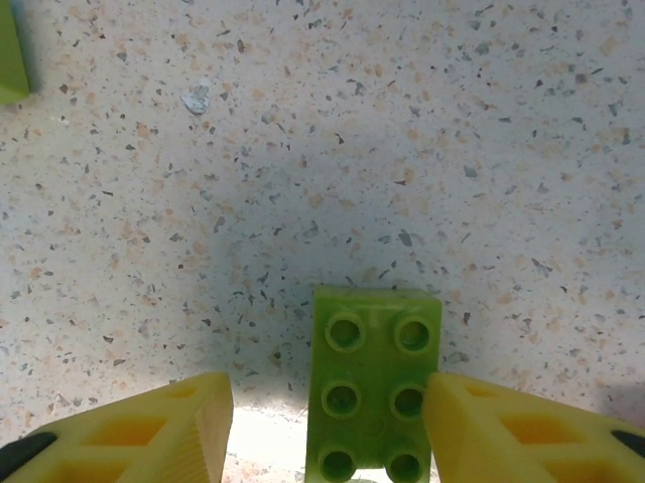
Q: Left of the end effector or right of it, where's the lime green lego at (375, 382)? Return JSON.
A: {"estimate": "right"}
